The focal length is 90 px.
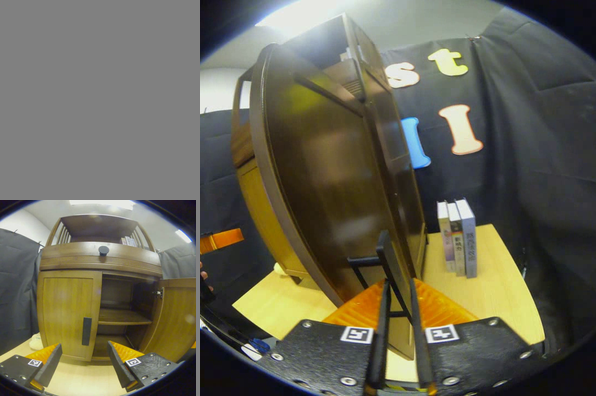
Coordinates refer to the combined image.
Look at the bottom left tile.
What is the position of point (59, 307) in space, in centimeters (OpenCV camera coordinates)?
(-17.1, 4.8, 36.1)

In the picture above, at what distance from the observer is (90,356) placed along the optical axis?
404 millimetres

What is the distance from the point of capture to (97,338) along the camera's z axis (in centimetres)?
68.9

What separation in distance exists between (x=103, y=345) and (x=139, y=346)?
0.28m

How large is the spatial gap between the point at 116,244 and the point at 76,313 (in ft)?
1.38

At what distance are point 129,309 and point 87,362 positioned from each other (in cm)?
59.9

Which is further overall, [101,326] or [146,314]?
[101,326]

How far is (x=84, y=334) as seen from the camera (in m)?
0.37

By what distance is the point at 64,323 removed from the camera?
14.57 inches

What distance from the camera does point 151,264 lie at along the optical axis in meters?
0.35

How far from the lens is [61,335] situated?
377 mm

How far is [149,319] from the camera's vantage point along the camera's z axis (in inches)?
17.71

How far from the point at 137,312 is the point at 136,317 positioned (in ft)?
0.42

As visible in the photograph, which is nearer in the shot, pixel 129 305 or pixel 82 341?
pixel 82 341

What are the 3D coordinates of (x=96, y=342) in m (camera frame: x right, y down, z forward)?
(0.004, 0.410, 0.622)

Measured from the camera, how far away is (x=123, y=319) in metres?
0.46

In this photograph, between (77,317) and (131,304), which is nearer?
(77,317)

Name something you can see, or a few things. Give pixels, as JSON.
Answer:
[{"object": "table", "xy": [82, 377]}]
